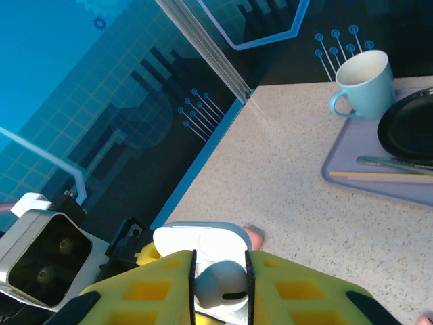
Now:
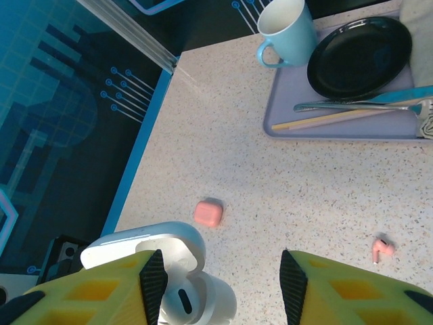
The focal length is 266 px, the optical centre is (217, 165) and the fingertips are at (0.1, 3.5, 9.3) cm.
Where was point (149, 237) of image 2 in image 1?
[211, 229]
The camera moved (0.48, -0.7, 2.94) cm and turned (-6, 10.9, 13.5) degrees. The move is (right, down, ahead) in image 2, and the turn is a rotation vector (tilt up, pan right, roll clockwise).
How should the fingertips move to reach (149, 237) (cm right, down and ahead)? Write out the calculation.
Match in image 1: (211, 229)
Lens distortion: small
Corrected for the turn = (211, 229) rotated by (6, -10.9, -13.5) degrees = (173, 207)
Shift in y = 207 - 237 = -30 px
Pixels from centre = 207 - 165 = 42 px
Depth = (focal length × move down - pixels from centre × move ahead) / shift = (266 × (-0.7) - 42 × 2.94) / (-30) = (-186.2 - 123.48) / (-30) = -309.68 / (-30) = 10.3 cm
Right of the camera = (x - centre x) × depth / focal length = (149 - 217) × 10.3 / 266 = -2.6 cm
Down from the camera = (y - centre y) × depth / focal length = (237 - 165) × 10.3 / 266 = 2.8 cm
From the fingertips = (right, down, depth) - fingertips = (-2.6, 2.8, 10.3) - (0.1, 3.5, 9.3) = (-2.7, -0.7, 1.0) cm
Between the fingers? maybe
